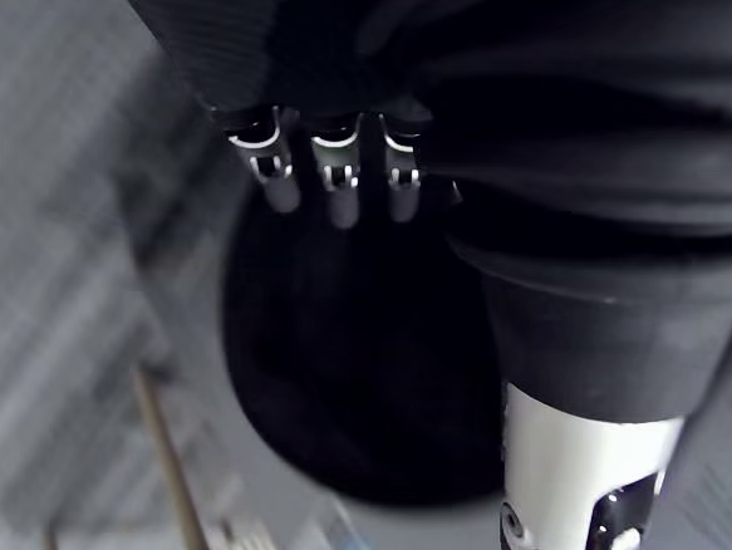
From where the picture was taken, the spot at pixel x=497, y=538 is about 22 cm away.
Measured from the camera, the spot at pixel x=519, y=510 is 9 cm away.
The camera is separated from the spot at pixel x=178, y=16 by 7 cm.
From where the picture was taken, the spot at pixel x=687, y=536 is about 17 cm away.
